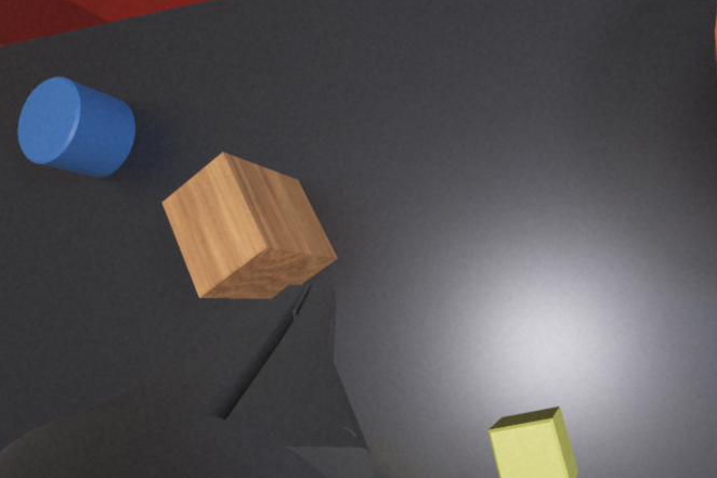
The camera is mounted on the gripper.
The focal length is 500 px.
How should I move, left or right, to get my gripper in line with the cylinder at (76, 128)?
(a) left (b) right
a
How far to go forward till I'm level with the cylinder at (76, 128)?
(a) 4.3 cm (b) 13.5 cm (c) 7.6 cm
b
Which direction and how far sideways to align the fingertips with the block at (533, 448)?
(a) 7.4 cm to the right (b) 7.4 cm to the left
a
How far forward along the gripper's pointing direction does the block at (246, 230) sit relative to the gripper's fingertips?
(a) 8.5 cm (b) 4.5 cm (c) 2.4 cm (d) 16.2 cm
b
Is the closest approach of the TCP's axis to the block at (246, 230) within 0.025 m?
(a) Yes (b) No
b
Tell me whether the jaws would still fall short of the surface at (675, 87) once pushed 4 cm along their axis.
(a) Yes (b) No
a
